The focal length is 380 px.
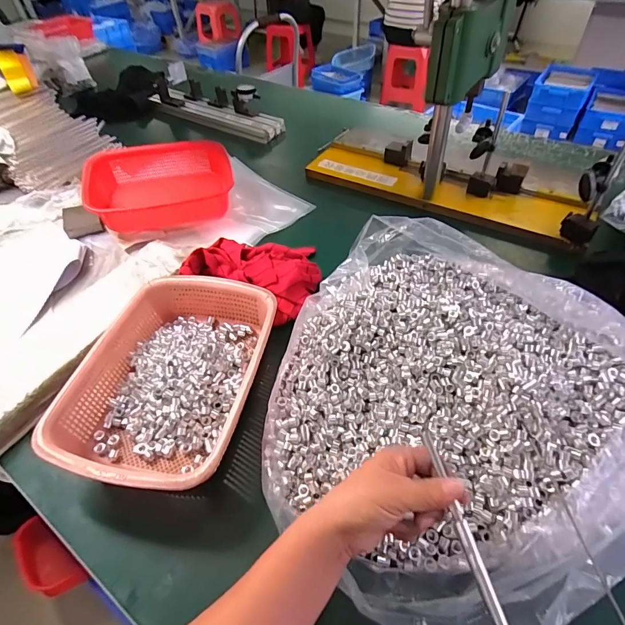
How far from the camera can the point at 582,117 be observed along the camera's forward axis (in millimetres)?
2168

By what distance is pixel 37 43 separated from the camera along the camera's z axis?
1.250m

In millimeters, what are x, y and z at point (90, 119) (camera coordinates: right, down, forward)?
(-588, -511, 1007)

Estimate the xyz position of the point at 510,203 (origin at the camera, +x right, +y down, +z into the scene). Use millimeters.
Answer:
(399, -220, 765)

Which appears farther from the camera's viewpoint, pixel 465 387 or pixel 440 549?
pixel 465 387

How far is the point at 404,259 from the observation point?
1.939 feet

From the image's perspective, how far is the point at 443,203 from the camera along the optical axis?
2.600 feet

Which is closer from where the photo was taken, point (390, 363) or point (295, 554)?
point (295, 554)

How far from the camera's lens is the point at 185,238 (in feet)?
2.496

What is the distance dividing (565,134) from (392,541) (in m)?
2.634

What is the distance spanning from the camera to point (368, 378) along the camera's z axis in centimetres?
48.9

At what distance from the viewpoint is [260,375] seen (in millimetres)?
533

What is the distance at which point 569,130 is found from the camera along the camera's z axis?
7.255 ft

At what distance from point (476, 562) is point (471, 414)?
0.577 feet

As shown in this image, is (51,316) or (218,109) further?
(218,109)

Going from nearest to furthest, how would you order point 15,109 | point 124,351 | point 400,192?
point 124,351 < point 400,192 < point 15,109

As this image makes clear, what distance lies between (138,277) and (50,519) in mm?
365

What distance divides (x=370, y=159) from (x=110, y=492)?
80.5cm

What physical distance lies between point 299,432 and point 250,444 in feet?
0.254

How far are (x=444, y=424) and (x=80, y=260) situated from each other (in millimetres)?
690

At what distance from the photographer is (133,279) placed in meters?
0.641

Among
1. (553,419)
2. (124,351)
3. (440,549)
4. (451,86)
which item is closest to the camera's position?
(440,549)

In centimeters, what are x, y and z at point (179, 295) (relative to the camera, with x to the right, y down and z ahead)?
(-21.3, -2.7, 60.8)
